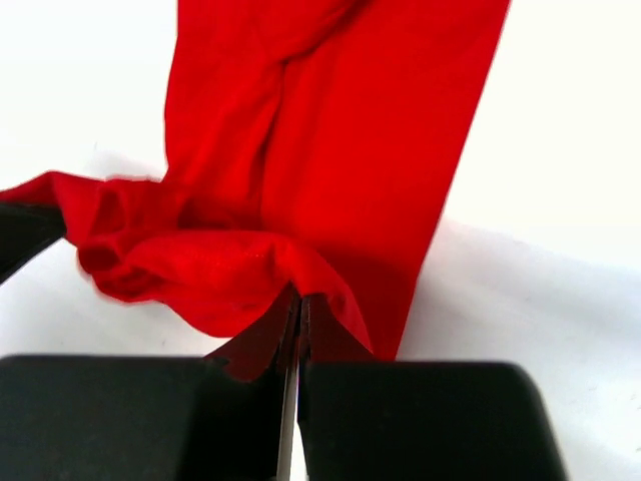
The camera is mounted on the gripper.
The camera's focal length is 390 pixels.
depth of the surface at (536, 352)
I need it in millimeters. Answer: Approximately 228mm.
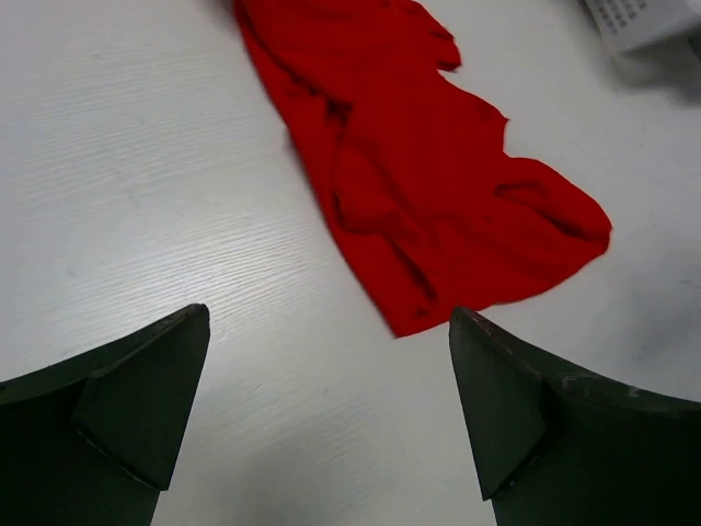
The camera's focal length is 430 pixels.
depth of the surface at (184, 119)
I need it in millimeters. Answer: Approximately 326mm.
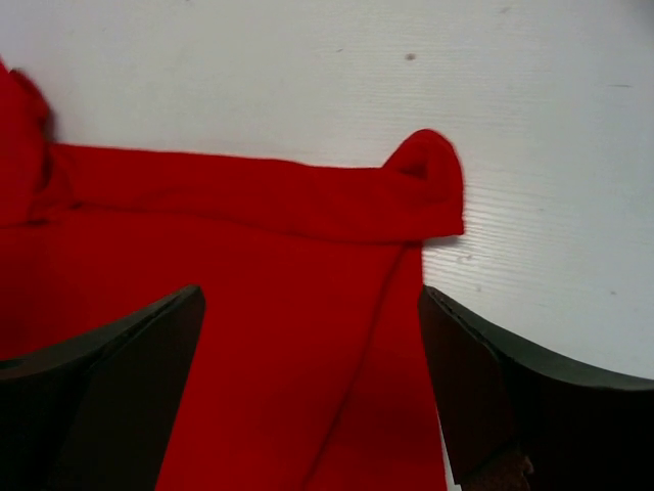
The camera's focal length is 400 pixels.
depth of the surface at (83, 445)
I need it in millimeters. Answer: Approximately 76mm.
